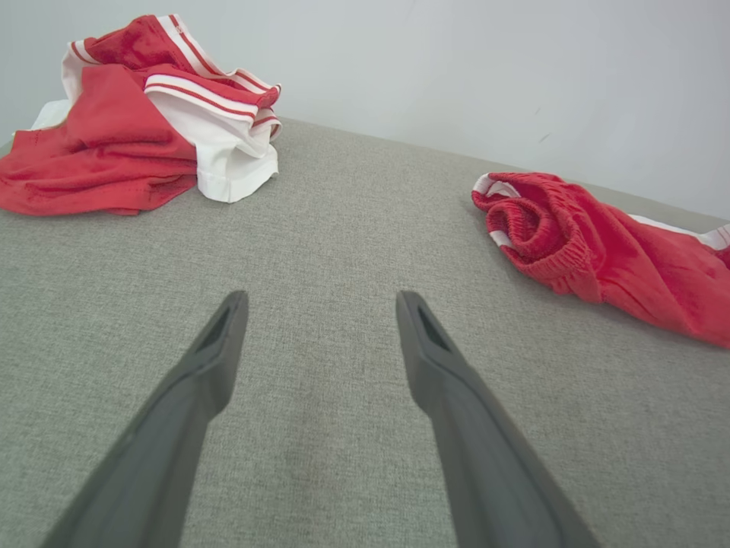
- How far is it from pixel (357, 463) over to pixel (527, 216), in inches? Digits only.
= 8.0
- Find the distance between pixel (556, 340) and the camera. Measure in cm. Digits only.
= 24.2
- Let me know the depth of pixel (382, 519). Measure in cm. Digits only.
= 15.8
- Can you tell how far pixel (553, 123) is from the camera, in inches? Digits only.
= 23.7
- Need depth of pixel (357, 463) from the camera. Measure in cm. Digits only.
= 16.8
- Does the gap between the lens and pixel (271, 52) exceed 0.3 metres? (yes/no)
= yes
